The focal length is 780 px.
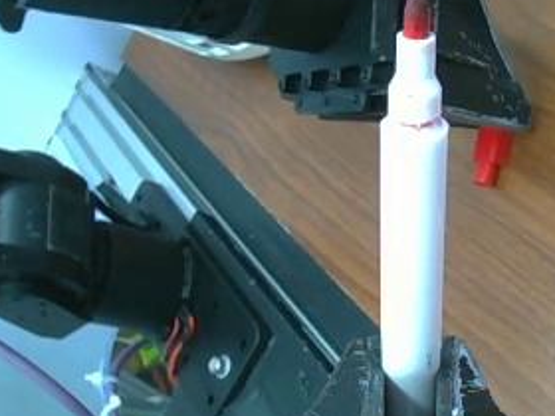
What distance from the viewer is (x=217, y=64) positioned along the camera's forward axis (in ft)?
1.904

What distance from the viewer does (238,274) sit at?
0.485m

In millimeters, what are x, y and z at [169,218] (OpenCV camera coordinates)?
(-72, 8, 560)

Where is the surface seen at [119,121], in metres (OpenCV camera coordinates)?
(-0.125, -0.069, 0.674)

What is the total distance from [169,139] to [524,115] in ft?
1.083

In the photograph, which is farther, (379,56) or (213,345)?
(213,345)

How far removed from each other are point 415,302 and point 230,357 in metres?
0.359

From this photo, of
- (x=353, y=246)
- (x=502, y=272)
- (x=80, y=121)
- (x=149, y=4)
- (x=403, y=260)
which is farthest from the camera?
(x=80, y=121)

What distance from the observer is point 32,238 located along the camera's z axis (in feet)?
1.397

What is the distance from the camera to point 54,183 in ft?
1.465

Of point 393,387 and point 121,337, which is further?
point 121,337

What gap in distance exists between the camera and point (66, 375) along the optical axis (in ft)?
2.055

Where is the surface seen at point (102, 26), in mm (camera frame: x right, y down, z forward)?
(-149, -157, 732)

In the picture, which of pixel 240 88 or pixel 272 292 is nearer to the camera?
pixel 272 292

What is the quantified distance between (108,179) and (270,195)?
0.220 m

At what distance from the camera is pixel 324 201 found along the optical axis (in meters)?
0.447

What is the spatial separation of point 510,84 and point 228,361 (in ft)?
0.765

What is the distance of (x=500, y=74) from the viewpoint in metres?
0.325

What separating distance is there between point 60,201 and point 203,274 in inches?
3.95

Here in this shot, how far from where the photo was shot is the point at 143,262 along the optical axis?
1.594ft

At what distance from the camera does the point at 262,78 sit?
1.741ft

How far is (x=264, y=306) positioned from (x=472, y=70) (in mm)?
202

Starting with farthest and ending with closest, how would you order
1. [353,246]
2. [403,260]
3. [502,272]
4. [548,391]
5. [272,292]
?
[272,292] > [353,246] > [502,272] > [548,391] > [403,260]
